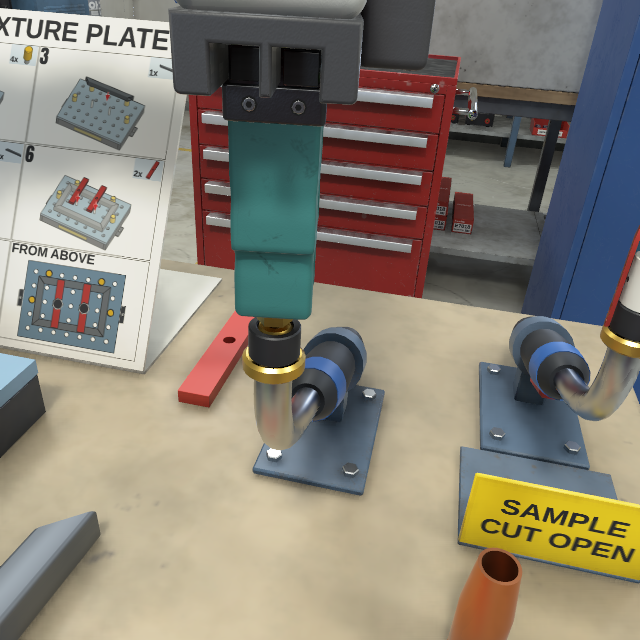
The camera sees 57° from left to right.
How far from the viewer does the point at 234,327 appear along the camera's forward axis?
0.569m

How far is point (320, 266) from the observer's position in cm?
171.1

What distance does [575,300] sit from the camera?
162.4 centimetres

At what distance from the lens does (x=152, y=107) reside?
1.680 feet

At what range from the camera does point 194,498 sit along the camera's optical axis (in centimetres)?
40.0

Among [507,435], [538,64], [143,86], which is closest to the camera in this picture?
[507,435]

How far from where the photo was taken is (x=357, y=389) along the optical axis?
50.5 cm

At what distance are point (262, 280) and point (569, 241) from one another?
1.546m

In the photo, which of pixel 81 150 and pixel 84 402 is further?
pixel 81 150

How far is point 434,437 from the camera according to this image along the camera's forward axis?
0.467m

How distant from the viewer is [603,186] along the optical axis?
1.465m

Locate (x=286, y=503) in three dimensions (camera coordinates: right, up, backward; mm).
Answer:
(-23, -124, -401)

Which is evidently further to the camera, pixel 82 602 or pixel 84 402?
pixel 84 402

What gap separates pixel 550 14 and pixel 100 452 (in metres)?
2.047

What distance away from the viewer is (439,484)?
42.4cm

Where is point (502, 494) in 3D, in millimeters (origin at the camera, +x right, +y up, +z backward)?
(108, -103, -350)

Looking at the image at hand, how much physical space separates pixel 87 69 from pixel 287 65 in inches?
16.78

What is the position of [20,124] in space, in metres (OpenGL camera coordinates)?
(-0.268, 0.175, -0.532)

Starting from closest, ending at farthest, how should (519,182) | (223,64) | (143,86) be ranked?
(223,64), (143,86), (519,182)

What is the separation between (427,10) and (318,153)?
0.051m

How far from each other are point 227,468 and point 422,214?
4.112ft

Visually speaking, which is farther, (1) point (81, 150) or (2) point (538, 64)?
(2) point (538, 64)

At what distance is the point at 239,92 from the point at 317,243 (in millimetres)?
1506
